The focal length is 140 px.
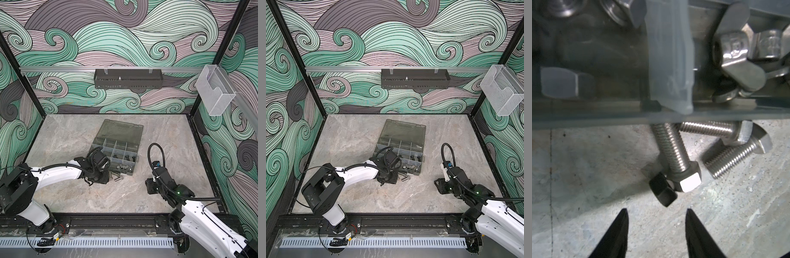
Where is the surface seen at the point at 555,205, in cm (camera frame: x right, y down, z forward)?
(-7.3, 5.0, 9.6)

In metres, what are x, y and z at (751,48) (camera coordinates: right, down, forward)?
(0.061, -0.051, 0.101)

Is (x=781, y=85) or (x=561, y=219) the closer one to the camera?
(x=561, y=219)

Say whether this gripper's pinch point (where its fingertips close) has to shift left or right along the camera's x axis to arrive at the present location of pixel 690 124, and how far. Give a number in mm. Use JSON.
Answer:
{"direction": "right", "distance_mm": 23}

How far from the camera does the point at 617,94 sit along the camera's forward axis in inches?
3.65

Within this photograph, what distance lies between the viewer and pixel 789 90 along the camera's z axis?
135 mm

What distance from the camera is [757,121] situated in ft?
0.438

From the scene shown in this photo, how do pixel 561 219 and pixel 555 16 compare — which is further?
pixel 561 219

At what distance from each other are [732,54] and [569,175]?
0.127 meters

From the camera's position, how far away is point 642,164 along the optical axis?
4.29 inches

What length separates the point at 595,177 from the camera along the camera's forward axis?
0.329ft

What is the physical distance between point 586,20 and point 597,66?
23mm

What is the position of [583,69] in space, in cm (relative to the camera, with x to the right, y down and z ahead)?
(-4.6, -3.3, 8.4)

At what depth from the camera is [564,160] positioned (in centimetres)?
9.2

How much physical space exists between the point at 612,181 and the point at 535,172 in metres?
0.048

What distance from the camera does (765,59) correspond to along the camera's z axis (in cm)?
10.2

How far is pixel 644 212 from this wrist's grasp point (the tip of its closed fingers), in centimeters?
2.9

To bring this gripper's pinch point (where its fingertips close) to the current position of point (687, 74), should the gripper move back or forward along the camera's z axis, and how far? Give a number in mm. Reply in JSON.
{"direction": "back", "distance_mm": 49}

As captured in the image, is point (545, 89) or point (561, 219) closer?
point (545, 89)

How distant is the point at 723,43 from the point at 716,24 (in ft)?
0.081

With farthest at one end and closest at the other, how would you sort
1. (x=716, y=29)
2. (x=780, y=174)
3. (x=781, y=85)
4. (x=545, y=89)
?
(x=780, y=174), (x=781, y=85), (x=716, y=29), (x=545, y=89)

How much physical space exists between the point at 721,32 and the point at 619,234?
4.88 inches

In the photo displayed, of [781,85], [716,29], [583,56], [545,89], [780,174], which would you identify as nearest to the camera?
[545,89]

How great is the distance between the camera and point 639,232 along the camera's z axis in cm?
12.0

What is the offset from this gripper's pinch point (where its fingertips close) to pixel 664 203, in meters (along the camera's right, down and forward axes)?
(0.006, -0.005, 0.005)

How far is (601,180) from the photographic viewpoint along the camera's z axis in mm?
102

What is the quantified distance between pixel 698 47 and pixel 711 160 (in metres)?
0.080
